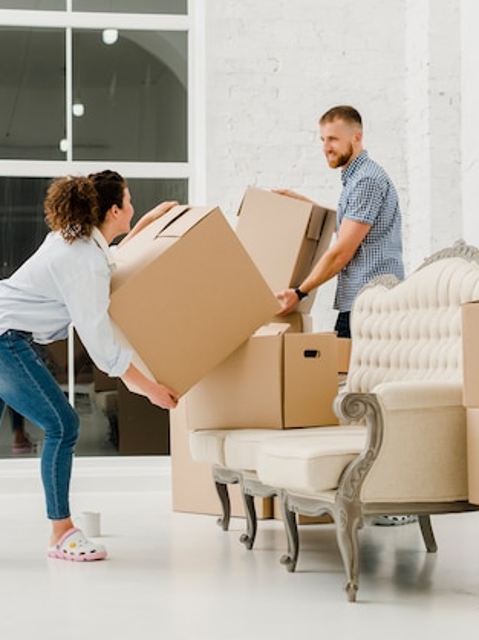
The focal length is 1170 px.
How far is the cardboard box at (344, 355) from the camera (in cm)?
440.6
